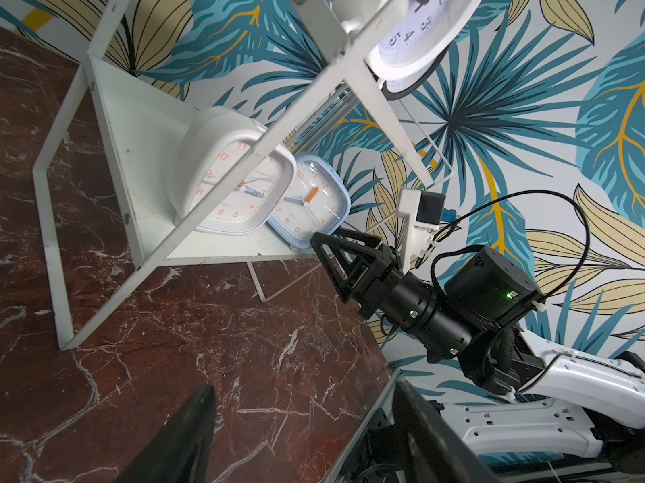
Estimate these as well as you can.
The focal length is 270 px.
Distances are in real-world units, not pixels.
(1) The point at [17, 469] is how far from the point at [594, 275]?
Solution: ~91.7 centimetres
(2) The point at [604, 67] is how far from the point at [464, 154]?
Solution: ~28.7 centimetres
(3) The point at [238, 236] is how far from the point at [133, 232]?
Solution: ~9.8 centimetres
(4) The point at [460, 139] and the point at [133, 232]: which is further from the camera?
Solution: the point at [460, 139]
(5) Which one is less deep in the scene, the point at [594, 275] or the point at [238, 236]?
Solution: the point at [238, 236]
(6) camera to the point at [17, 469] distance pls
Solution: ~18.7 centimetres
(7) What's the depth of the point at [604, 67] in this frame?
Solution: ~61.5 centimetres
(8) What distance is the point at [464, 154] from the camera at?
Solution: ~73.7 centimetres
